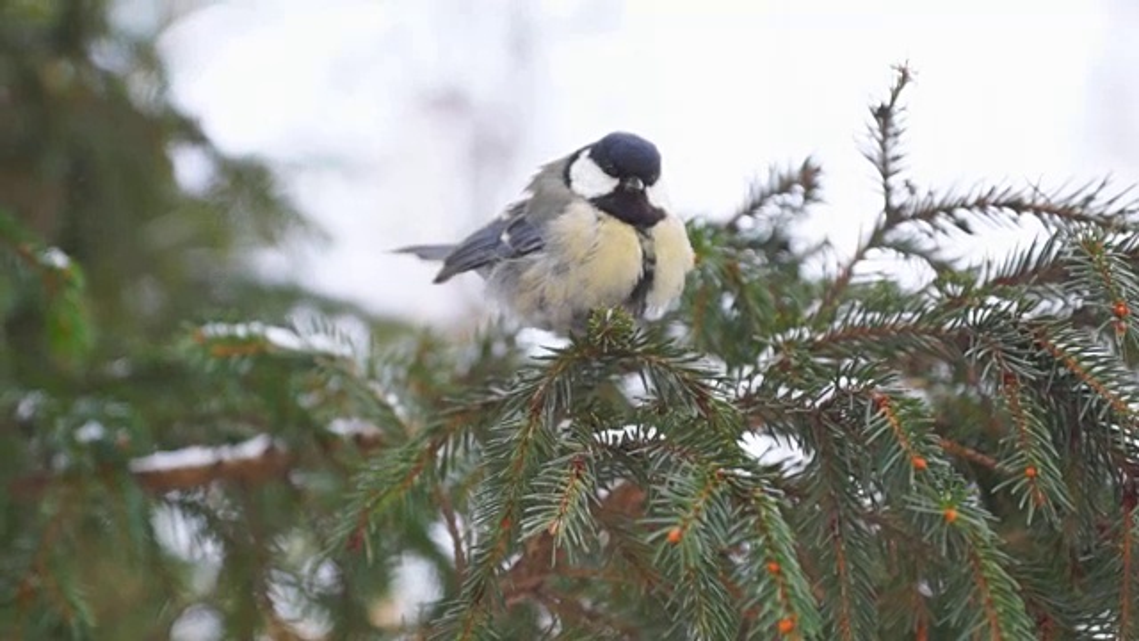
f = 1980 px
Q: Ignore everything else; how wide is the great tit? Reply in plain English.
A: The width across the great tit works out to 6.3 cm.
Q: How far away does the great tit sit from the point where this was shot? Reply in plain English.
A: The z-distance from the camera to the great tit is 80.4 cm.
